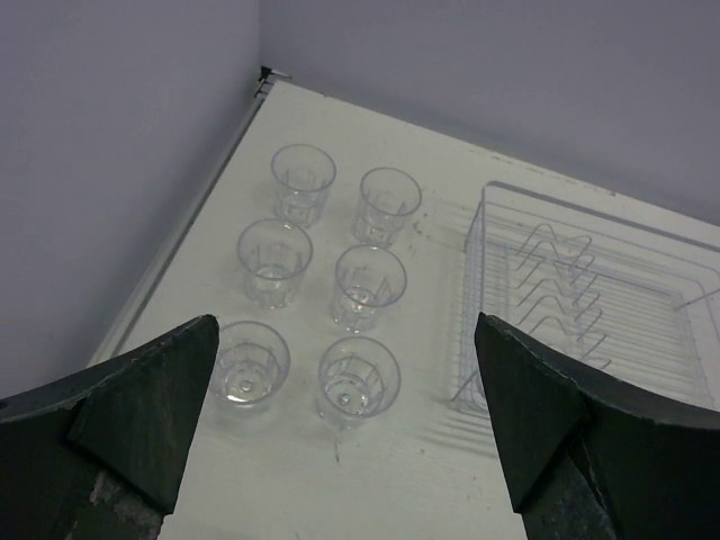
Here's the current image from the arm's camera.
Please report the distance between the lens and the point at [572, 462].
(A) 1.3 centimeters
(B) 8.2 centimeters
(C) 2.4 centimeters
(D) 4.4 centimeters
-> B
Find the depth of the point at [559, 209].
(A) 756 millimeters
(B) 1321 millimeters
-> A
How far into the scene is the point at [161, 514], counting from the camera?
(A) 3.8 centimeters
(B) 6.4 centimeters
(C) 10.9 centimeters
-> C
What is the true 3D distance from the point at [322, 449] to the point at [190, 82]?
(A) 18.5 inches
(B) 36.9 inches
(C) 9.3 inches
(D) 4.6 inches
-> A
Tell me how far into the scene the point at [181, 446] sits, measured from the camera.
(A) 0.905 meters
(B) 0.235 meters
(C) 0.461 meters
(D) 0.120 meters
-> D
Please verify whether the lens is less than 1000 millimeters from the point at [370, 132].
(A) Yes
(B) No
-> A
